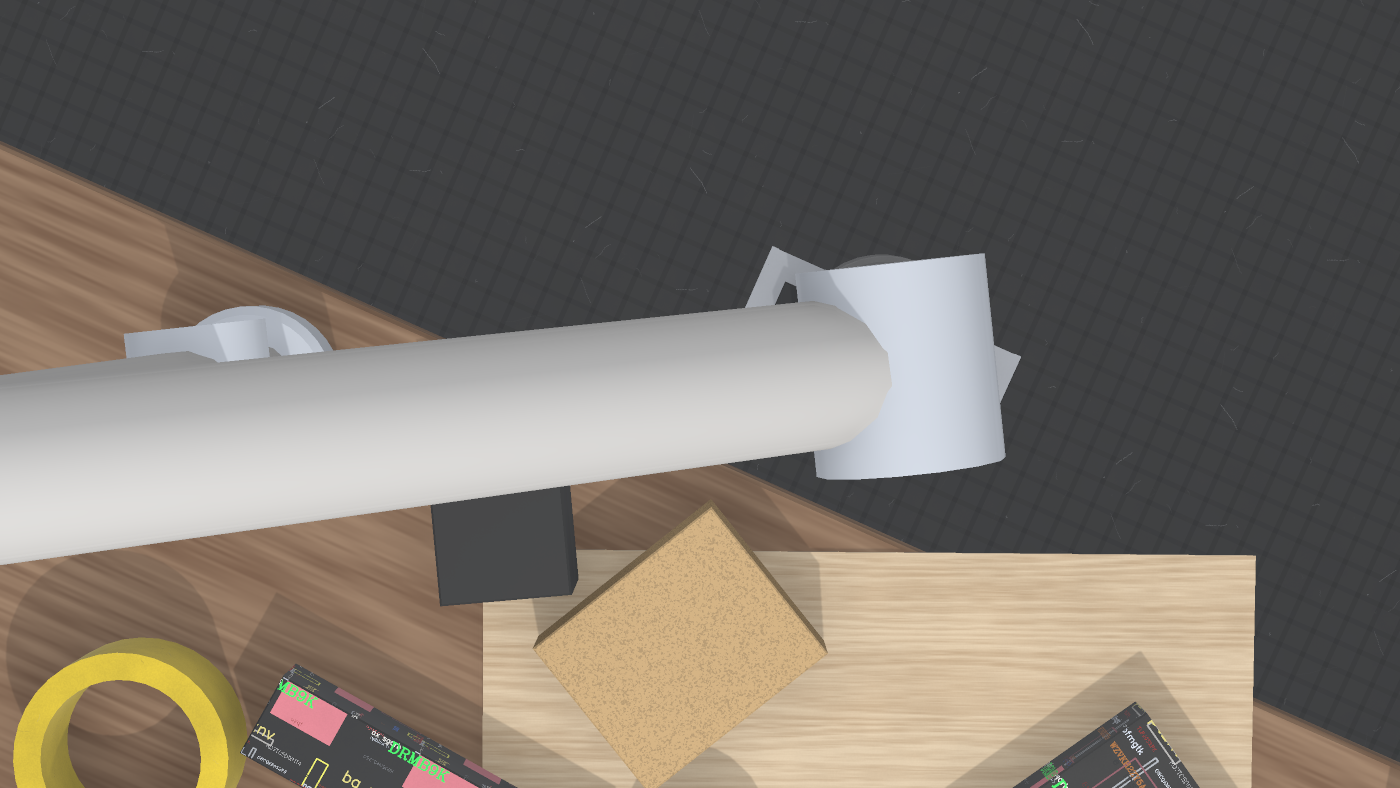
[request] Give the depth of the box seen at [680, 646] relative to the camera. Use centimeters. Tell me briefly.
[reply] I'd say 114.1 centimeters.
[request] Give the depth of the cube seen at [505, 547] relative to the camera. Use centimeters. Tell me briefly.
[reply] I'd say 112.0 centimeters.
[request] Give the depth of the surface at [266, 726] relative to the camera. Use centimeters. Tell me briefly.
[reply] I'd say 114.8 centimeters.
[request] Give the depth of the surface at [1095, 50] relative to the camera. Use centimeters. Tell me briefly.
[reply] I'd say 202.6 centimeters.
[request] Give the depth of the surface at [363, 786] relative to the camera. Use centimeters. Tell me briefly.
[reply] I'd say 115.0 centimeters.
